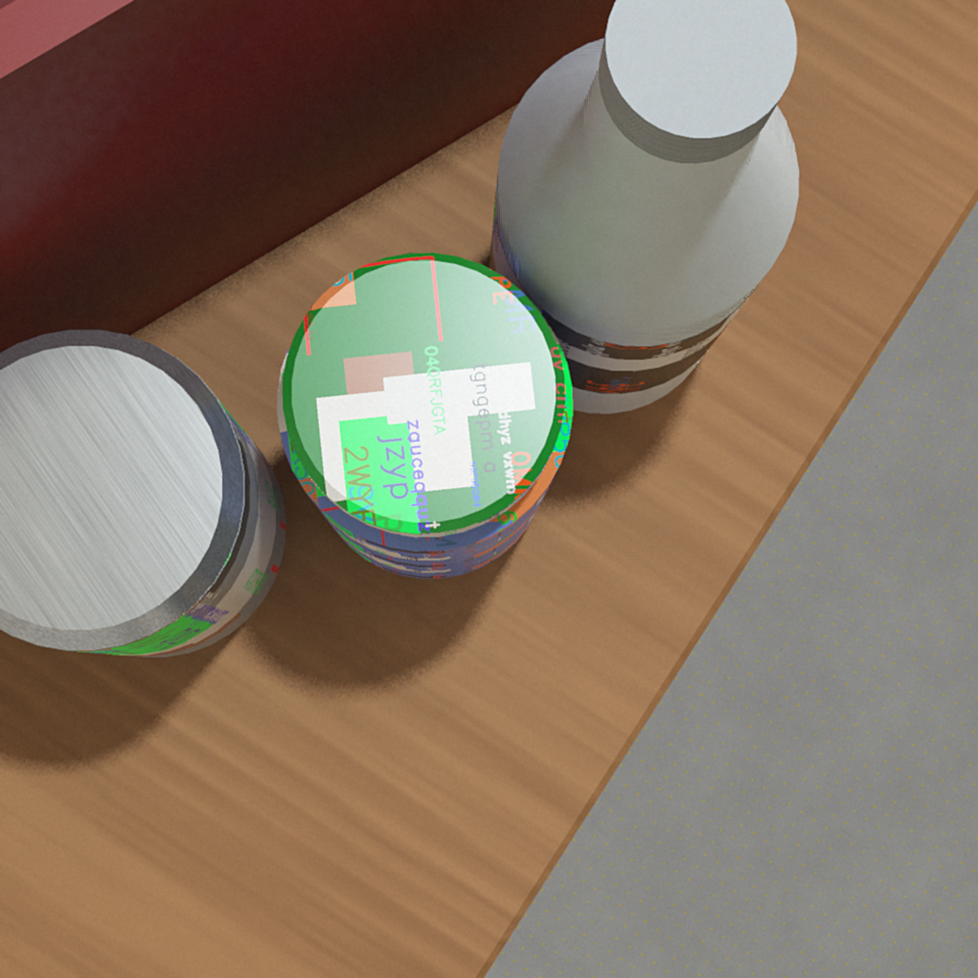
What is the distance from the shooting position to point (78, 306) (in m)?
0.514

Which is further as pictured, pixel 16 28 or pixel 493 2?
pixel 493 2

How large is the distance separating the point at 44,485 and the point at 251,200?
102mm

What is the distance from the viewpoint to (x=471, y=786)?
56.3 cm

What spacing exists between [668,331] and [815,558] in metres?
0.965

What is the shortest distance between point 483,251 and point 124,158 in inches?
6.35

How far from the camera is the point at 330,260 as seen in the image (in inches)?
22.61

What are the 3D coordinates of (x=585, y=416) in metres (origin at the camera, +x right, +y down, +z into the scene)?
(0.025, -0.019, 0.572)

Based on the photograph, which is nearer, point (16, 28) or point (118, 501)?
point (16, 28)

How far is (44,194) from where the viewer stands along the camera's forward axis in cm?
42.2

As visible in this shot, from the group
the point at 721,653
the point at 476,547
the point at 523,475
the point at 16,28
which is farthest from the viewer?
the point at 721,653

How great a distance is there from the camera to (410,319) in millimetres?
428

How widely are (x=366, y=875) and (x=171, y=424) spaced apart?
0.162 m

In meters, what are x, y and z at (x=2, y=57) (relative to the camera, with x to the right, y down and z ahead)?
(-0.078, -0.069, 0.354)

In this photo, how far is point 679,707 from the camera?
4.519 ft

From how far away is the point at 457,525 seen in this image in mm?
426

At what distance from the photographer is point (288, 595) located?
1.859ft
